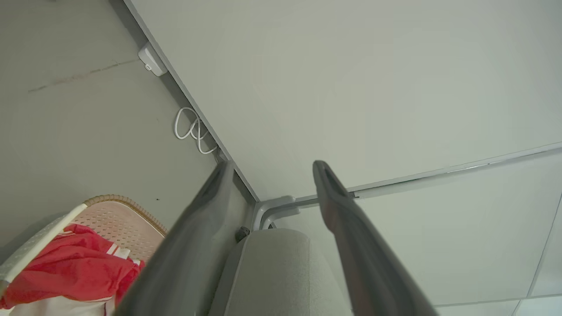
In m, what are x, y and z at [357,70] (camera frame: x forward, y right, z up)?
(0.619, 0.224, 0.232)

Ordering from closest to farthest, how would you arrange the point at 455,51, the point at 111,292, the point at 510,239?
the point at 111,292 < the point at 455,51 < the point at 510,239

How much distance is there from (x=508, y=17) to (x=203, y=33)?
2.610ft

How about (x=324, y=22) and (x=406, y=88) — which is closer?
(x=324, y=22)

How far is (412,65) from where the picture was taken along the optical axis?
1.936ft

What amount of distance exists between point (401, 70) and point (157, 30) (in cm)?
71.4

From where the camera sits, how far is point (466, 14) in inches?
19.86

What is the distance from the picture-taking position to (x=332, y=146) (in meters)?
0.777

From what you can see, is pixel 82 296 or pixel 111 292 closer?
pixel 82 296

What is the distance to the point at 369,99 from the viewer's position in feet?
2.168

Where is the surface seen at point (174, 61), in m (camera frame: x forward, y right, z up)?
(0.668, -0.333, 0.280)

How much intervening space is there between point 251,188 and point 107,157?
0.553 meters

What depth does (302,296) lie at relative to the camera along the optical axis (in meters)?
0.528

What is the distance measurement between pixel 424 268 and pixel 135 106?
58.00 inches

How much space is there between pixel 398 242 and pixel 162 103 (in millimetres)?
1168

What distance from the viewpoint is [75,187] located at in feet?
1.385

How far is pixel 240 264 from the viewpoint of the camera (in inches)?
25.62

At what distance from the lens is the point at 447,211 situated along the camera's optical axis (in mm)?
862

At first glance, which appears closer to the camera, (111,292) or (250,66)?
(111,292)

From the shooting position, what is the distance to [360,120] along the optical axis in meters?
0.706

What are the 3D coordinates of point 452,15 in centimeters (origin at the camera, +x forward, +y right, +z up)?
(51.2, 42.6, 33.5)

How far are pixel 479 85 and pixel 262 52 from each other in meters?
0.630

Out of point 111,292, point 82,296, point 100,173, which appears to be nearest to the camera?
point 82,296
